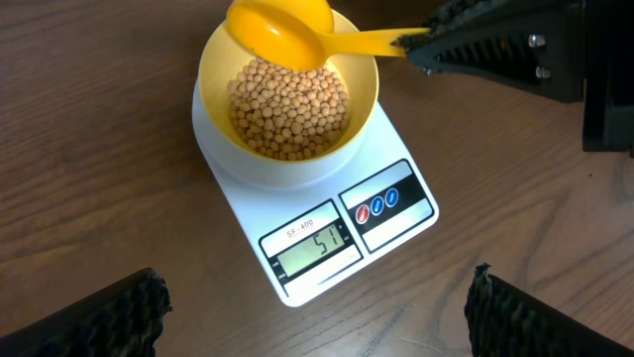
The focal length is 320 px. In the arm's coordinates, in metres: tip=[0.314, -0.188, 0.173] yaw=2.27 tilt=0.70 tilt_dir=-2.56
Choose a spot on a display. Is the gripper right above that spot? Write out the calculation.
Display: at (312, 247)
Where the gripper would land: (297, 271)
Gap right in the image ≈ 0.011 m
Gap up in the image ≈ 0.018 m
Image right, in the arm's axes = (cos(yaw), sin(yaw)) = (cos(2.27), sin(2.27)) = (-0.644, 0.765)
Image up, in the arm's axes = (-sin(yaw), cos(yaw)) = (-0.765, -0.644)
Move = gap right × image right + gap up × image up = 0.011 × (-0.644, 0.765) + 0.018 × (-0.765, -0.644) = (-0.021, -0.003) m
Goal = tip + move = (0.314, -0.188) + (-0.021, -0.003) = (0.293, -0.191) m
Length of the move = √((-0.021)² + (-0.003)²) = 0.021 m
Lined up (within 0.02 m)? 0.021 ≥ 0.02, so no
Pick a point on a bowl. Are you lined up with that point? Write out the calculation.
Bowl: at (366, 94)
Where the gripper would land: (297, 271)
Gap right in the image ≈ 0.044 m
Gap up in the image ≈ 0.124 m
Image right, in the arm's axes = (cos(yaw), sin(yaw)) = (cos(2.27), sin(2.27)) = (-0.644, 0.765)
Image up, in the arm's axes = (-sin(yaw), cos(yaw)) = (-0.765, -0.644)
Move = gap right × image right + gap up × image up = 0.044 × (-0.644, 0.765) + 0.124 × (-0.765, -0.644) = (-0.123, -0.046) m
Goal = tip + move = (0.314, -0.188) + (-0.123, -0.046) = (0.191, -0.234) m
Length of the move = √((-0.123)² + (-0.046)²) = 0.131 m
Lined up (within 0.02 m)? 0.131 ≥ 0.02, so no
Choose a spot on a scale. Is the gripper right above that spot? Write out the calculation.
Scale: at (238, 202)
Where the gripper would land: (297, 271)
Gap right in the image ≈ -0.047 m
Gap up in the image ≈ 0.051 m
Image right, in the arm's axes = (cos(yaw), sin(yaw)) = (cos(2.27), sin(2.27)) = (-0.644, 0.765)
Image up, in the arm's axes = (-sin(yaw), cos(yaw)) = (-0.765, -0.644)
Move = gap right × image right + gap up × image up = -0.047 × (-0.644, 0.765) + 0.051 × (-0.765, -0.644) = (-0.009, -0.069) m
Goal = tip + move = (0.314, -0.188) + (-0.009, -0.069) = (0.305, -0.257) m
Length of the move = √((-0.009)² + (-0.069)²) = 0.070 m
Lined up (within 0.02 m)? 0.070 ≥ 0.02, so no
